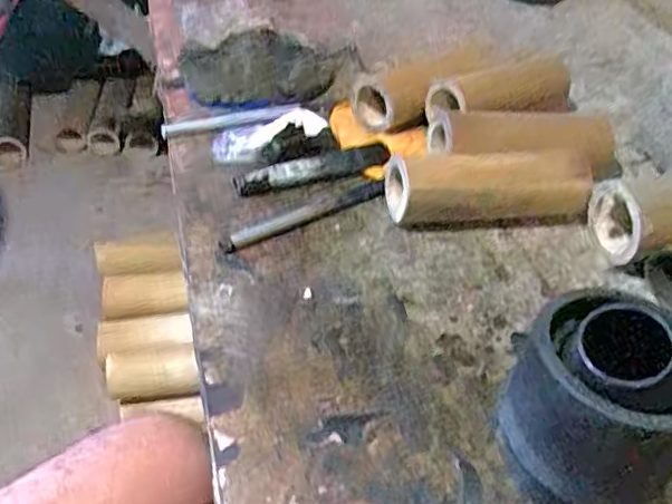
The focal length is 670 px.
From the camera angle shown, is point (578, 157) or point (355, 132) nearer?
point (578, 157)

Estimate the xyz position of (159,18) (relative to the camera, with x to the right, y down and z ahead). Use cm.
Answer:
(-27.4, -36.3, 104.2)

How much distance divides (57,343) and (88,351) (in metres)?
0.054

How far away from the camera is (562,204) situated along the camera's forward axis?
60.6cm

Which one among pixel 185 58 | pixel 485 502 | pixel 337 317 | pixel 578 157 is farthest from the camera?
pixel 185 58

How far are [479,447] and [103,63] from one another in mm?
1400

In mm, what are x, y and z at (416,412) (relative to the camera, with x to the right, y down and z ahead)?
(54, 107, 449)

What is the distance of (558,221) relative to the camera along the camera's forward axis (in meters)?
0.616

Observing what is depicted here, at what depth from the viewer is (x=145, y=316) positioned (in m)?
1.027

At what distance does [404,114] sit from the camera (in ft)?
2.266

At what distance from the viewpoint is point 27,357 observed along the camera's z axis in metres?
1.165

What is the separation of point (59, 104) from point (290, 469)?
4.782ft

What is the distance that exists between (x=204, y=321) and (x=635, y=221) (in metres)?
0.360

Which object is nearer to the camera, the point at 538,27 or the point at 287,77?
the point at 287,77

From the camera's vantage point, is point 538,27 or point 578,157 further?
point 538,27

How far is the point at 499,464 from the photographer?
426 mm

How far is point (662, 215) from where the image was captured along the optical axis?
21.54 inches

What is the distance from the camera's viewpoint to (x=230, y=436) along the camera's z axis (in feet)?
1.395

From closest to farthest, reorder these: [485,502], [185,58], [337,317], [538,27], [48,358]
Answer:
1. [485,502]
2. [337,317]
3. [185,58]
4. [538,27]
5. [48,358]

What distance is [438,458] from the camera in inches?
16.77

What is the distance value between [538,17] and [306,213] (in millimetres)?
600

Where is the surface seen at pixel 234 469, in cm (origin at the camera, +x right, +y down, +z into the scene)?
(-6.2, 13.3, 40.9)

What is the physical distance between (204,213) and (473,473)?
0.312 m
